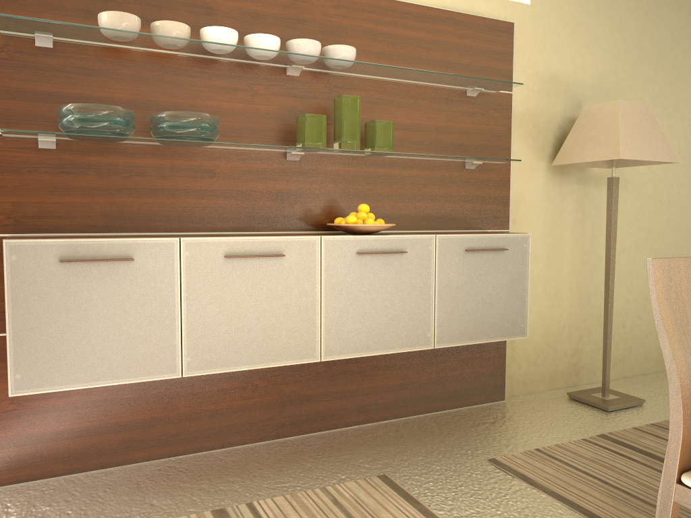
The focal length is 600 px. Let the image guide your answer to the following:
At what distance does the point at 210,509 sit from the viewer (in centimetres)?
229

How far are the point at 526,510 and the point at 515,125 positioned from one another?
87.6 inches

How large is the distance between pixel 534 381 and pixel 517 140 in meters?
1.52

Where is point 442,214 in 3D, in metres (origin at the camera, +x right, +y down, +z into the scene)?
(0.54, -0.25, 3.36)

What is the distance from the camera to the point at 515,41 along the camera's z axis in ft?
11.7

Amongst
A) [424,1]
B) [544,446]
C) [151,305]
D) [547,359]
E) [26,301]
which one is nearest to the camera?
[26,301]

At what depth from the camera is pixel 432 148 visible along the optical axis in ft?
10.8

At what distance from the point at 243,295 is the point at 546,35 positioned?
2526mm

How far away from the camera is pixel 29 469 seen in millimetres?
2512

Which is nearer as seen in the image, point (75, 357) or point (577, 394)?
point (75, 357)

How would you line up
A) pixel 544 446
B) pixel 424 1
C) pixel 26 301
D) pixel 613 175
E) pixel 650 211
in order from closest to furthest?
pixel 26 301
pixel 544 446
pixel 424 1
pixel 613 175
pixel 650 211

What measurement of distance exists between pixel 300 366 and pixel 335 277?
60cm

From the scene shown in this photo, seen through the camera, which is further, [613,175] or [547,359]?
[547,359]

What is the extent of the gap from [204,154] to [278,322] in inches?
33.5

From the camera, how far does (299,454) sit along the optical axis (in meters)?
2.83

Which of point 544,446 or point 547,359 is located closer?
point 544,446

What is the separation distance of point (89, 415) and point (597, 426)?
2.56 meters

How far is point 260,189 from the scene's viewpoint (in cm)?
288

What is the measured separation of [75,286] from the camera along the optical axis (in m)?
2.23

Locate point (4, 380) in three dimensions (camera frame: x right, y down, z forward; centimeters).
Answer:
(-140, 50, 245)

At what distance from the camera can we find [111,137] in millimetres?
2341

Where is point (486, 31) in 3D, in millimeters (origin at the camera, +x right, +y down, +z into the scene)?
(801, -1297, 3407)

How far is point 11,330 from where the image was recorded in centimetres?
214
